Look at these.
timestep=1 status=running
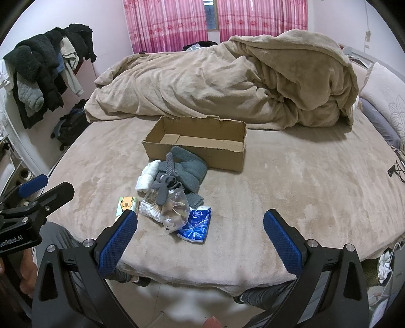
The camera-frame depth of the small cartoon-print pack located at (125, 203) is 312 millimetres.
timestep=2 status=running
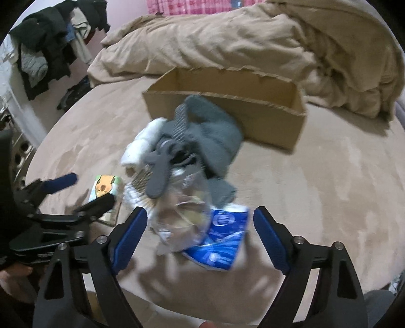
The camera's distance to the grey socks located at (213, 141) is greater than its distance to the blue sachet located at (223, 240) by 44 millimetres.
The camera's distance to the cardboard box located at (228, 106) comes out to 187 millimetres.
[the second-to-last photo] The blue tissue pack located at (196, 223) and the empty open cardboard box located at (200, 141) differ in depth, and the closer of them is the blue tissue pack.
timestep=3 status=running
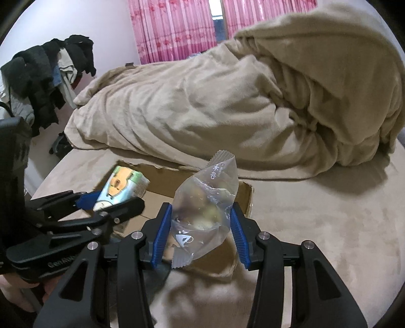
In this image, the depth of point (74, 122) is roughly 485 millimetres.
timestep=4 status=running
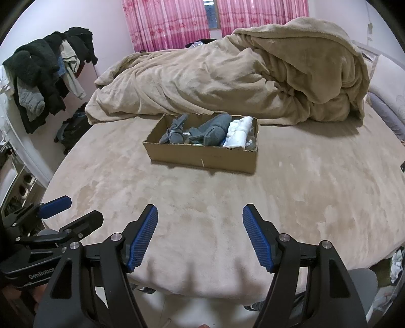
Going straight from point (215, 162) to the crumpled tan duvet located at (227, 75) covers 258 millimetres.
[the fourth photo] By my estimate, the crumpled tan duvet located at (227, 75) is 381 millimetres from the camera.
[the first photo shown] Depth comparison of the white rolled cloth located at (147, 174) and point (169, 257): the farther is the white rolled cloth located at (147, 174).
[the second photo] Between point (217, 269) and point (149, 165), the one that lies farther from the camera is point (149, 165).
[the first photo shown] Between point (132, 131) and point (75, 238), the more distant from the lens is point (132, 131).
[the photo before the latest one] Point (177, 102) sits 296 millimetres from the camera.
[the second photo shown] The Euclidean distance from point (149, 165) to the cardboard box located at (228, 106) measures 123 millimetres.
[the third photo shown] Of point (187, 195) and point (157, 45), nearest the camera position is point (187, 195).
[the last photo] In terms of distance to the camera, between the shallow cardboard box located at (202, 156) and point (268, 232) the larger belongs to the shallow cardboard box located at (202, 156).
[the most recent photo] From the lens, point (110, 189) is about 342 millimetres away.
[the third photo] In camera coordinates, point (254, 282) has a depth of 153 millimetres.
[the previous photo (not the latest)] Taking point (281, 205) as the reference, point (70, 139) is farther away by 267 millimetres.
